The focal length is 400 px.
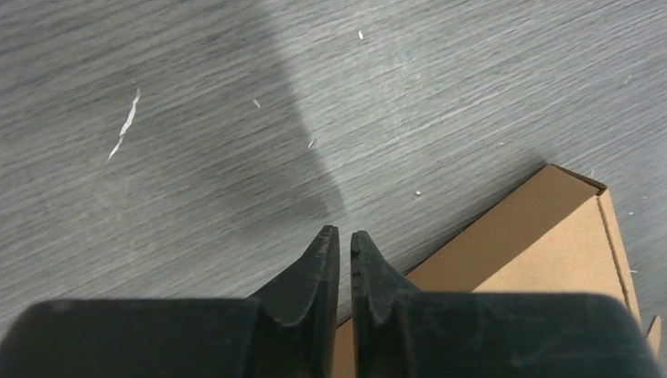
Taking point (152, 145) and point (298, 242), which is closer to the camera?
point (152, 145)

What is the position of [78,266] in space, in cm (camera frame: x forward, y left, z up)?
(14.0, 8.9, -2.7)

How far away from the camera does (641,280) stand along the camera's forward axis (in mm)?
258

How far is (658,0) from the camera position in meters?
0.167

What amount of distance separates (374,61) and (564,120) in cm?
10.2

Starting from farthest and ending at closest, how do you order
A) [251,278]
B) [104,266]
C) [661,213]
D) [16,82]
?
[661,213] → [251,278] → [104,266] → [16,82]

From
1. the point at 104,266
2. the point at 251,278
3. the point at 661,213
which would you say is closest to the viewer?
the point at 104,266

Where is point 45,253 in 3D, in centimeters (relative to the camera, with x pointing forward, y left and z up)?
(13.5, 9.7, -2.2)

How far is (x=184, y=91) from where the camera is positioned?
12.7cm

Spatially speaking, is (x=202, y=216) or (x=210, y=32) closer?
(x=210, y=32)

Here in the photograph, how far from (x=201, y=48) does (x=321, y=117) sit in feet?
0.150

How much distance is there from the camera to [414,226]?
17.8 centimetres

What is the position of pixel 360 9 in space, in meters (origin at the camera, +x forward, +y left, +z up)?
(0.132, -0.009, 0.061)

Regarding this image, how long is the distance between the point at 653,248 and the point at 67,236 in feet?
1.045

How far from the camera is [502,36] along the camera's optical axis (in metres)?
0.152

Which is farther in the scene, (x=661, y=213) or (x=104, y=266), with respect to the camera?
(x=661, y=213)

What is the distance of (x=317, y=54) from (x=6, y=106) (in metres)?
0.093

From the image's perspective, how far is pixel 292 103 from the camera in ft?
0.456

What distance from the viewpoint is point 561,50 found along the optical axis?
16.3 centimetres

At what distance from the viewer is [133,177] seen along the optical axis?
13.3 centimetres

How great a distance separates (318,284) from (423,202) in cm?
9.7

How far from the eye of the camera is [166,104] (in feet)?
0.418

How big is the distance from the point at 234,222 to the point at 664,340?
1.170 ft
